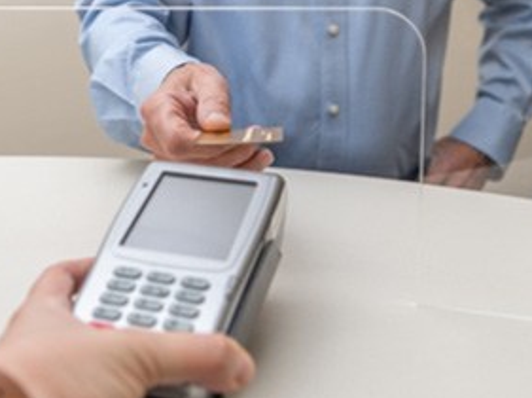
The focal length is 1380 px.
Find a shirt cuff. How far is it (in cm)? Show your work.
Pixel: (491, 131)
Opposite edges: (464, 116), (515, 144)
Apparent size = sqrt((515 - 464)**2 + (144 - 116)**2) = 58 px
Real size ~ 8.0 cm
Distance = focal length * real size / apparent size = 1380 * 8.0 / 58 = 190.3 cm
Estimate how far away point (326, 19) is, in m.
1.745
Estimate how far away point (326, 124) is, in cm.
186.8
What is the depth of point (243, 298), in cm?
138.7
